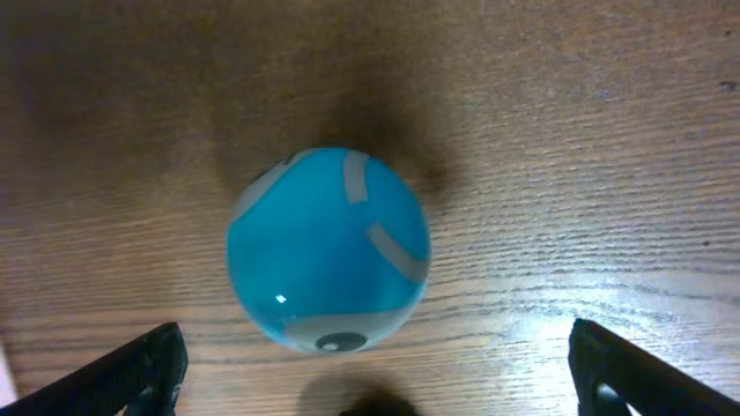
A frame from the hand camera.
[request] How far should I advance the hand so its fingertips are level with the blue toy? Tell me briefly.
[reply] Still 6 mm.
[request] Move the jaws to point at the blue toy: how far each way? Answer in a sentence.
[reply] 9 mm left and 28 mm up should do it.
